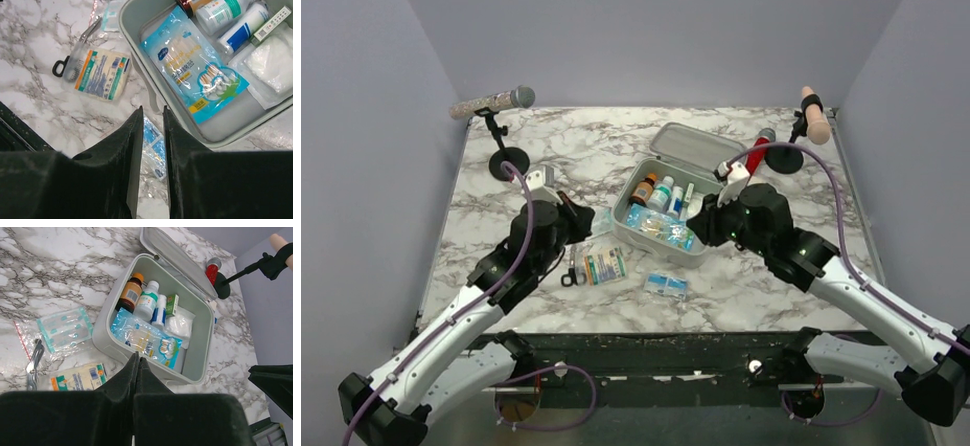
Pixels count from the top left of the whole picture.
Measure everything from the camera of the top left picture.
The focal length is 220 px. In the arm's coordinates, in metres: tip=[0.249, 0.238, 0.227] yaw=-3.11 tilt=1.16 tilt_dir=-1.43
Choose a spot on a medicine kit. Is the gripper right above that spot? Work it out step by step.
Medicine kit: pixel (128, 19)
Going straight down, the gripper lands at: (192, 133)
Error right in the image ≈ -0.083 m
Error up in the image ≈ 0.174 m
Image right, in the arm's axes = (cos(yaw), sin(yaw)) = (cos(-3.11), sin(-3.11)) = (-1.000, -0.032)
Image up, in the arm's axes = (-sin(yaw), cos(yaw)) = (0.032, -1.000)
Move = error right × image right + error up × image up = -0.083 × (-1.000, -0.032) + 0.174 × (0.032, -1.000) = (0.089, -0.171) m
New position = tip + move = (0.249, 0.238) + (0.089, -0.171) = (0.338, 0.067) m
Distance to move = √(0.089² + (-0.171)²) = 0.193 m
Lined up (within 0.02 m)? 0.193 ≥ 0.02, so no
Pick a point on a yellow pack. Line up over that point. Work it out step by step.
Yellow pack: pixel (99, 74)
Going straight down, the gripper lands at: (192, 133)
Error right in the image ≈ -0.166 m
Error up in the image ≈ 0.113 m
Image right, in the arm's axes = (cos(yaw), sin(yaw)) = (cos(-3.11), sin(-3.11)) = (-1.000, -0.032)
Image up, in the arm's axes = (-sin(yaw), cos(yaw)) = (0.032, -1.000)
Move = error right × image right + error up × image up = -0.166 × (-1.000, -0.032) + 0.113 × (0.032, -1.000) = (0.170, -0.108) m
New position = tip + move = (0.249, 0.238) + (0.170, -0.108) = (0.419, 0.130) m
Distance to move = √(0.170² + (-0.108)²) = 0.201 m
Lined up before the move (within 0.02 m)? 0.201 ≥ 0.02, so no
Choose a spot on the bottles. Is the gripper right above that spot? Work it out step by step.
Bottles: pixel (222, 5)
Going straight down, the gripper lands at: (192, 133)
Error right in the image ≈ 0.062 m
Error up in the image ≈ 0.179 m
Image right, in the arm's axes = (cos(yaw), sin(yaw)) = (cos(-3.11), sin(-3.11)) = (-1.000, -0.032)
Image up, in the arm's axes = (-sin(yaw), cos(yaw)) = (0.032, -1.000)
Move = error right × image right + error up × image up = 0.062 × (-1.000, -0.032) + 0.179 × (0.032, -1.000) = (-0.056, -0.181) m
New position = tip + move = (0.249, 0.238) + (-0.056, -0.181) = (0.193, 0.057) m
Distance to move = √((-0.056)² + (-0.181)²) = 0.189 m
Lined up (within 0.02 m)? 0.189 ≥ 0.02, so no
